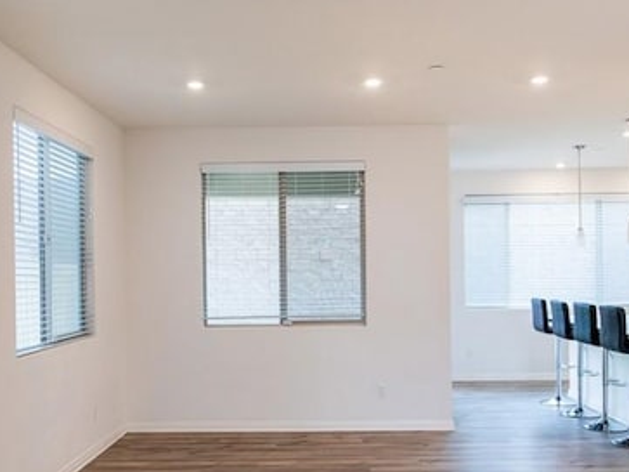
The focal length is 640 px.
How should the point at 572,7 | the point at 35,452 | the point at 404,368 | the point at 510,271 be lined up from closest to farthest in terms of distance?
the point at 572,7, the point at 35,452, the point at 404,368, the point at 510,271

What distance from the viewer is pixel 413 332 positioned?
5569 mm

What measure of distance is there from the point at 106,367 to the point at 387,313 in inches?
94.6

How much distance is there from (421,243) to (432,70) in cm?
190

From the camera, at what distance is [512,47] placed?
367 cm

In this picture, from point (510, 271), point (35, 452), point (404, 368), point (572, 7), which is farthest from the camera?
point (510, 271)

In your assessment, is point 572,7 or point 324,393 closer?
point 572,7

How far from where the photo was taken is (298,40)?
141 inches

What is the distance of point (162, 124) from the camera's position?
558 centimetres

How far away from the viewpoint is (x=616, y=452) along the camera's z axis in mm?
4739

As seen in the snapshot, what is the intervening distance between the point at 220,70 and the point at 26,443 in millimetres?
2546

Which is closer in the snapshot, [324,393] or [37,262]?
[37,262]

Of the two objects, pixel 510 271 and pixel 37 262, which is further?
pixel 510 271

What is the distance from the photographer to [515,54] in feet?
12.4

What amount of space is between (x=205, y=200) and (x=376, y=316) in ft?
6.04

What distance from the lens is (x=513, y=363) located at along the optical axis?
801 cm

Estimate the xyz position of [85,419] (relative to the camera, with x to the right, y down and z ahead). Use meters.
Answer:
(-1.69, 1.36, 4.68)

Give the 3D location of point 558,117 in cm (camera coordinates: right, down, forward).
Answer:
(203, -98, 537)

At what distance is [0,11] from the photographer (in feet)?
10.5

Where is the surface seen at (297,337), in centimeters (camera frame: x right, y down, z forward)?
(-15, 90, 563)

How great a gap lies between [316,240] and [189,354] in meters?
1.52

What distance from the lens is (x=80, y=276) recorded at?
15.9 feet

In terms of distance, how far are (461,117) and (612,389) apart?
282 cm
